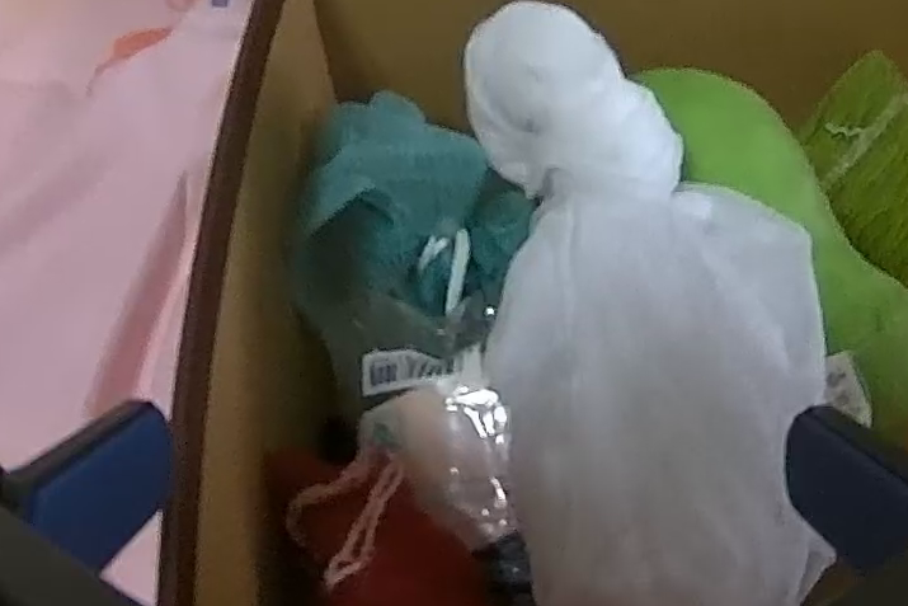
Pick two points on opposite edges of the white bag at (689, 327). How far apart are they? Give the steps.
Real size ≈ 7.0 cm
Edges: (487, 340), (822, 319)
Apparent size = sqrt((822 - 487)^2 + (340 - 319)^2) = 336 px
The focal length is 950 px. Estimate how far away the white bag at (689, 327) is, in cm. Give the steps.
Depth = focal length * real size / apparent size = 950 * 7.0 / 336 = 19.8 cm
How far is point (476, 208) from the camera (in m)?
0.270
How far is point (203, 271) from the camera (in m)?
0.188
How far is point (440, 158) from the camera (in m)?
0.254
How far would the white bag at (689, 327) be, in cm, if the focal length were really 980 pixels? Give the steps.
Depth = focal length * real size / apparent size = 980 * 7.0 / 336 = 20.4 cm
